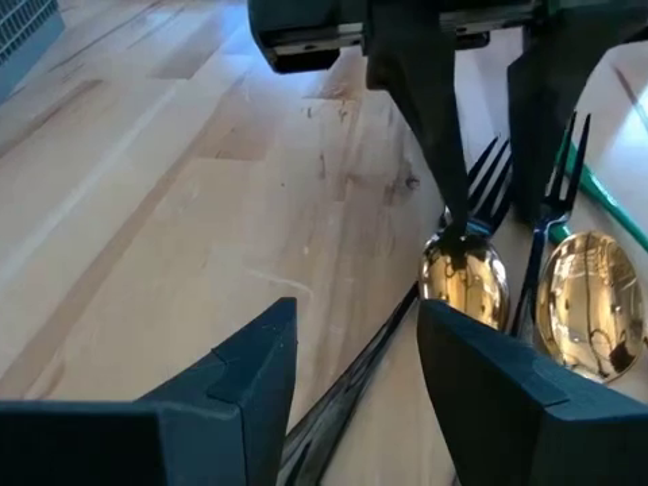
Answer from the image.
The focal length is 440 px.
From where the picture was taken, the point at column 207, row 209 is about 8.6 in away.
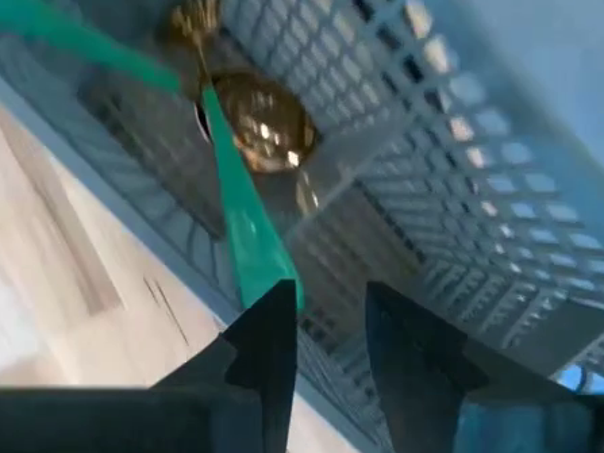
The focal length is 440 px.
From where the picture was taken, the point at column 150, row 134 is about 9.1 in away.
